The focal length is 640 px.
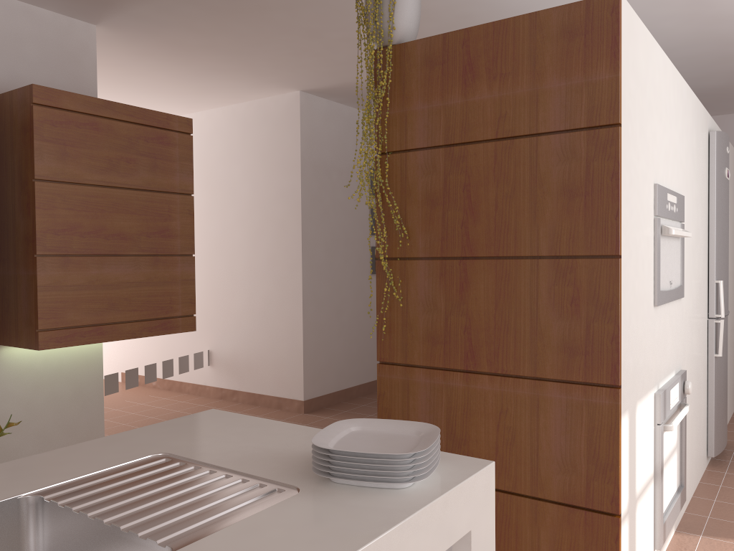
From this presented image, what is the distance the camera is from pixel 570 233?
2.02 m

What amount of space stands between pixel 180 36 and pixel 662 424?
10.5 ft

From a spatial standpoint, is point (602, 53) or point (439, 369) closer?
point (602, 53)

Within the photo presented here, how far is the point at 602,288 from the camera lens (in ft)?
6.47

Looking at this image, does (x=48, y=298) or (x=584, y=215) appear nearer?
(x=584, y=215)

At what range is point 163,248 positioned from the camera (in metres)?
3.43

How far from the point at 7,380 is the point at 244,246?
2406 millimetres

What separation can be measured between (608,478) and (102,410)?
273 cm

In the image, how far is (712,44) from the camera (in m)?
3.91

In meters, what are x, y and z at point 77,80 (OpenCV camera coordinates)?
(-1.55, -1.05, 3.41)

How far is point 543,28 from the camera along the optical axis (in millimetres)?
2053

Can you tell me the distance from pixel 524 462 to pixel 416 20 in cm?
164

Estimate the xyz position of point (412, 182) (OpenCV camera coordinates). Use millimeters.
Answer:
(168, -343, 2350)

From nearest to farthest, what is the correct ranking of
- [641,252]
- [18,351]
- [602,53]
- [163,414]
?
[602,53] → [641,252] → [18,351] → [163,414]

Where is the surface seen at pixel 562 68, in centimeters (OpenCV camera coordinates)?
(62, -66, 202)

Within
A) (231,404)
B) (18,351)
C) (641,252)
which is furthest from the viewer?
(231,404)

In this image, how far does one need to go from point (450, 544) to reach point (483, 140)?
57.1 inches

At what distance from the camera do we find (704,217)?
3.45 meters

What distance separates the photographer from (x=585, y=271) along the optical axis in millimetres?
1998

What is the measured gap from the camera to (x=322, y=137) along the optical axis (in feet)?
16.8

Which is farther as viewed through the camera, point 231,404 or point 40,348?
point 231,404

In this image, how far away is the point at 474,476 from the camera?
118 centimetres

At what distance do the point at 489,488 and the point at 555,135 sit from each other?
1236 millimetres
